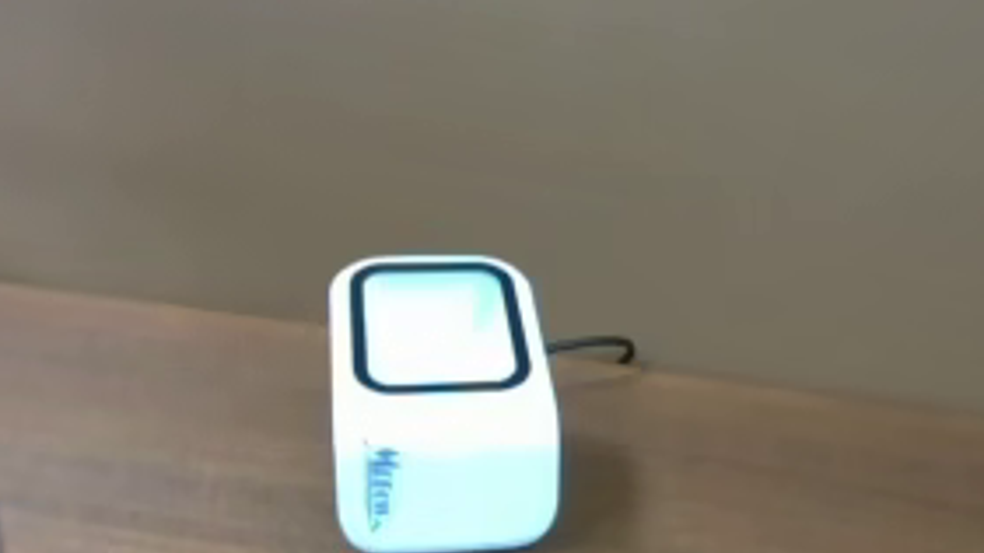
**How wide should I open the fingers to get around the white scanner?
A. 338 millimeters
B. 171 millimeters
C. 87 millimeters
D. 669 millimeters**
C

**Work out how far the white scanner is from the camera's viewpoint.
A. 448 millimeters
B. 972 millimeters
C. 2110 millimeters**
A

